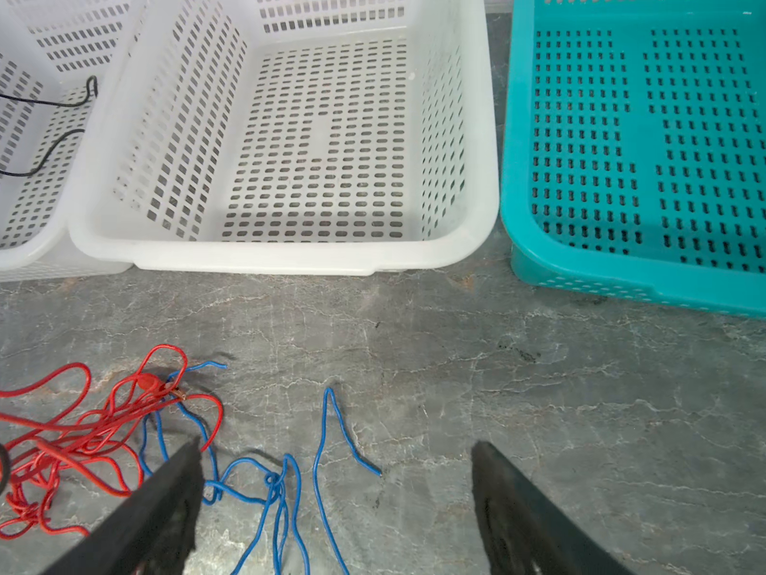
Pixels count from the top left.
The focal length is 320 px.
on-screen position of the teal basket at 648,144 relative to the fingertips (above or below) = Above.
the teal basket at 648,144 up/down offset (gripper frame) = 2.3 inches up.
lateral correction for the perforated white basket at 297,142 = Left.
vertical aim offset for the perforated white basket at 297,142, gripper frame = 2.1 inches up.
